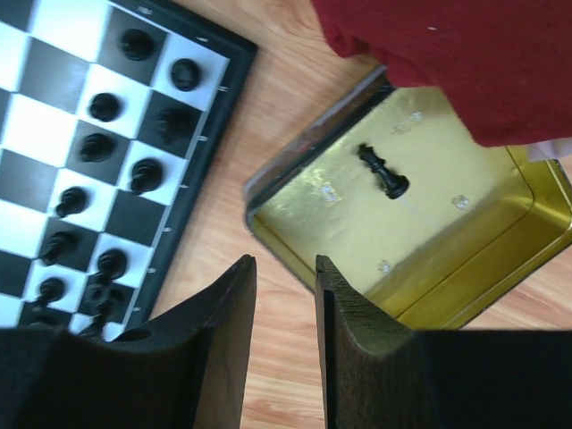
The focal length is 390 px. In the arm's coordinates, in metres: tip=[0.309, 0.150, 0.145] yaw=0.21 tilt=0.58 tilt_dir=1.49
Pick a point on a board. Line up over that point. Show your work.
Board: at (26, 57)
Going straight down, the gripper lands at: (267, 209)
Error right in the image: about -0.121 m
Error up in the image: about 0.079 m
Image right, in the arm's axes = (cos(yaw), sin(yaw)) = (cos(0.21), sin(0.21)) = (0.978, 0.208)
Image up, in the arm's axes = (-sin(yaw), cos(yaw)) = (-0.208, 0.978)
Move = error right * image right + error up * image up = -0.121 * (0.978, 0.208) + 0.079 * (-0.208, 0.978) = (-0.135, 0.052) m
Target = tip + move = (0.309, 0.150) + (-0.135, 0.052) = (0.174, 0.202) m
Distance to move = sqrt((-0.135)^2 + 0.052^2) = 0.145 m
Already lined up (within 0.02 m)? 0.145 >= 0.02, so no
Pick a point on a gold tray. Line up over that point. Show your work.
Gold tray: at (433, 249)
Going straight down, the gripper lands at: (267, 209)
Error right in the image: about 0.136 m
Error up in the image: about -0.059 m
Image right, in the arm's axes = (cos(yaw), sin(yaw)) = (cos(0.21), sin(0.21)) = (0.978, 0.208)
Image up, in the arm's axes = (-sin(yaw), cos(yaw)) = (-0.208, 0.978)
Move = error right * image right + error up * image up = 0.136 * (0.978, 0.208) + (-0.059) * (-0.208, 0.978) = (0.145, -0.029) m
Target = tip + move = (0.309, 0.150) + (0.145, -0.029) = (0.454, 0.121) m
Distance to move = sqrt(0.145^2 + (-0.029)^2) = 0.148 m
Already lined up (within 0.02 m)? 0.148 >= 0.02, so no
